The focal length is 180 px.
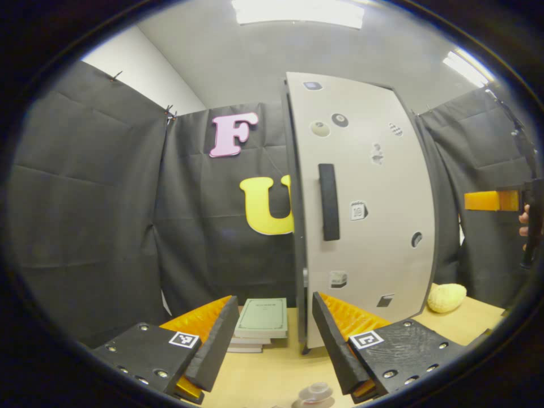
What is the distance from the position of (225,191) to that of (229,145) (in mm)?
323

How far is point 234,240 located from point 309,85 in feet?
2.732

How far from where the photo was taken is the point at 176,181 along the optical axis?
953 mm

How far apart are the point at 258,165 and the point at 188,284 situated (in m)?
0.877

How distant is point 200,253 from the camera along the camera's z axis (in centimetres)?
89.0

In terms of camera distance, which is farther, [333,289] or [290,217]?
[290,217]

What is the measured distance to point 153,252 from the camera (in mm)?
835

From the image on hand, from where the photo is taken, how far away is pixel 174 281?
0.862m

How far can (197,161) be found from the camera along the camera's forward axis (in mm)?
989

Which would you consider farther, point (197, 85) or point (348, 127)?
point (197, 85)

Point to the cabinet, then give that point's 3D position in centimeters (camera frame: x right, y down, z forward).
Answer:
(364, 204), at (20.2, 0.0, 35.9)

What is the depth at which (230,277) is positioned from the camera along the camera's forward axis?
0.880m

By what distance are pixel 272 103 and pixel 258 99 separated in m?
1.686

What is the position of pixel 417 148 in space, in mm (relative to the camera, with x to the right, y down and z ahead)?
(422, -187, 377)

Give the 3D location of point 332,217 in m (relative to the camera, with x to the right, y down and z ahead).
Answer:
(0.119, 0.031, 0.342)

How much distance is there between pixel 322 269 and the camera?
13.47 inches

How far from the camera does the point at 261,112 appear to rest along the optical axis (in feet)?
3.498

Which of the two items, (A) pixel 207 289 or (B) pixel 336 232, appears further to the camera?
(A) pixel 207 289

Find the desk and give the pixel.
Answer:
(264,377)

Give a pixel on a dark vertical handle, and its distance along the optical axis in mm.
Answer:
(328, 202), 347 mm
